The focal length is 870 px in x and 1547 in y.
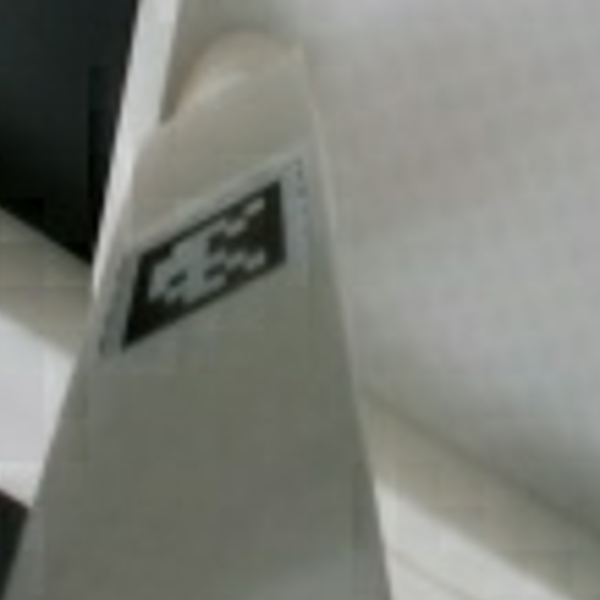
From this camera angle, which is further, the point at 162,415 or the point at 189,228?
the point at 189,228

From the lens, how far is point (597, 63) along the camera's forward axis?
0.599ft

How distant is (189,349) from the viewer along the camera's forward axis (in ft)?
0.292

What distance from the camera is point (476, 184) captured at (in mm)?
187

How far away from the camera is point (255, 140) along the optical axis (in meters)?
0.124

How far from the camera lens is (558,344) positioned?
0.194m

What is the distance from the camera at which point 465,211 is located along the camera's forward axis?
18.8 centimetres

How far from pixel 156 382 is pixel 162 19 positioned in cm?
7.3

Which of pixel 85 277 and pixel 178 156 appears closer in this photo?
pixel 178 156

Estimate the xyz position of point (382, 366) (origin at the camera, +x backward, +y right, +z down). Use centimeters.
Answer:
(-19.4, 1.8, 0.8)

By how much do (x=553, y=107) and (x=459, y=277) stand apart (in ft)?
0.089

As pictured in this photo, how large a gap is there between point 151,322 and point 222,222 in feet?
0.056

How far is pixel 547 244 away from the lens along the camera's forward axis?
190mm

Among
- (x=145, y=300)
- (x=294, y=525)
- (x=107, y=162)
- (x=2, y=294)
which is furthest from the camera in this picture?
(x=107, y=162)

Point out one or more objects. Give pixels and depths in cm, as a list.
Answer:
- tabletop (542, 2): 18.0 cm

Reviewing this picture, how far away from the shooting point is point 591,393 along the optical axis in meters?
0.196

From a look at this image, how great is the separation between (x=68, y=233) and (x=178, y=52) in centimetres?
3.4

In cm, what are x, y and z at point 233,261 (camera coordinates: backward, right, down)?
(-10.1, -0.8, -0.3)
